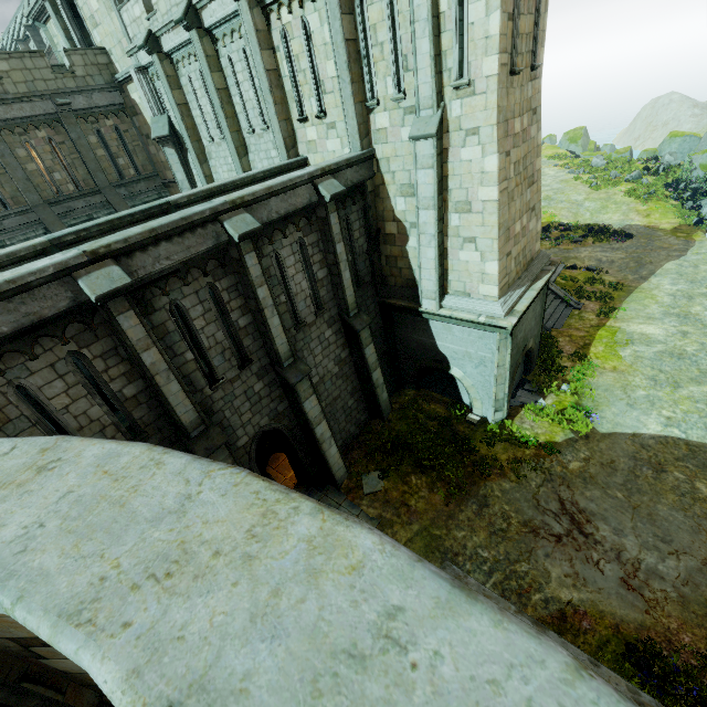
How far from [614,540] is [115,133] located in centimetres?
2815

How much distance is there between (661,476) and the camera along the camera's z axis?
1159cm

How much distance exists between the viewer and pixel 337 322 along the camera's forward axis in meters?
12.9

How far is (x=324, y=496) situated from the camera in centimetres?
1335

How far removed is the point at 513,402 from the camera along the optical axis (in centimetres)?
1532

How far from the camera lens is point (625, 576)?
9617mm

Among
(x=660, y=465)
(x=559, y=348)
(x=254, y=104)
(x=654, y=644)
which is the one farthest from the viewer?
(x=559, y=348)

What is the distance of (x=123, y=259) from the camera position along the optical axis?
712 centimetres

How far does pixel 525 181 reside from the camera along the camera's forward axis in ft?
37.3

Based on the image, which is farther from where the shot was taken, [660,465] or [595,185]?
[595,185]

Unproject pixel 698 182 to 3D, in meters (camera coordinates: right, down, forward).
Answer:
(30.76, -15.21, 31.50)

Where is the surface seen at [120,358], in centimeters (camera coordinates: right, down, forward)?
(-508, 11, 772)

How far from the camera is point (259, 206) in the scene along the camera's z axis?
912 cm

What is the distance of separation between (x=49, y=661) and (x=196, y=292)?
7.17 m

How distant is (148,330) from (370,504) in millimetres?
9231

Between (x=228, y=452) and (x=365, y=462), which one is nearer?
(x=228, y=452)

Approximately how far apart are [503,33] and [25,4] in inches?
1064

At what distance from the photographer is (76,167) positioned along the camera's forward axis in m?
18.1

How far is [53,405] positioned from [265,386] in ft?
16.8

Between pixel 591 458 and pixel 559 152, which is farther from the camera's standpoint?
pixel 559 152

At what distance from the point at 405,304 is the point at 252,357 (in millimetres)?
6116

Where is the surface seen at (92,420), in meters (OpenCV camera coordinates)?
(-5.62, 1.44, 7.60)

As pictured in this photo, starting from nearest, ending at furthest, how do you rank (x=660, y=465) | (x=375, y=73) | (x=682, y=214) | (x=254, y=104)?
(x=375, y=73), (x=660, y=465), (x=254, y=104), (x=682, y=214)
